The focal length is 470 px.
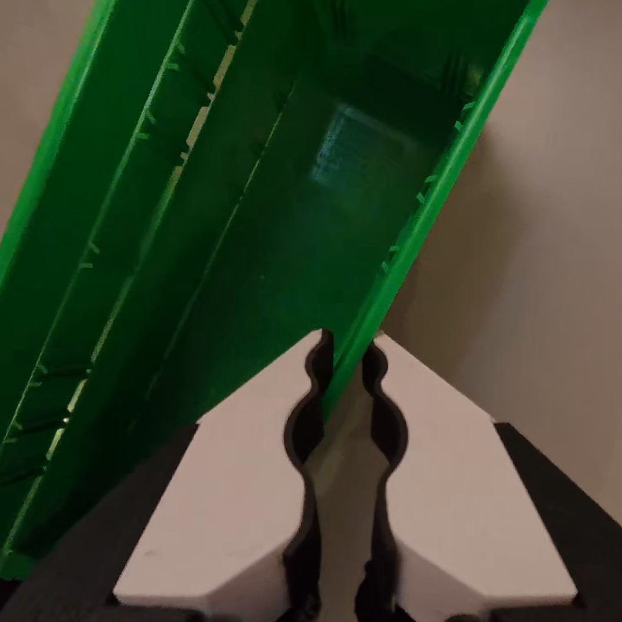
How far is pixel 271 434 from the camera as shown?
8.9cm

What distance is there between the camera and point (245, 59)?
0.195 m

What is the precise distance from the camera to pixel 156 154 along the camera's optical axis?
0.177 m

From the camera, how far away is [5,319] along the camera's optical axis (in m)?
0.151

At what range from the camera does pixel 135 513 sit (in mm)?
74

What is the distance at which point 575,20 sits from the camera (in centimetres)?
20.8

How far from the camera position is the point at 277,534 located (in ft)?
0.222

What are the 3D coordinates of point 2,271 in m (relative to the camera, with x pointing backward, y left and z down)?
(-0.146, 0.089, -0.009)

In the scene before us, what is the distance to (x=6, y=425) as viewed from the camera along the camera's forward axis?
0.167m

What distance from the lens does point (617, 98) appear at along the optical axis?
0.648ft
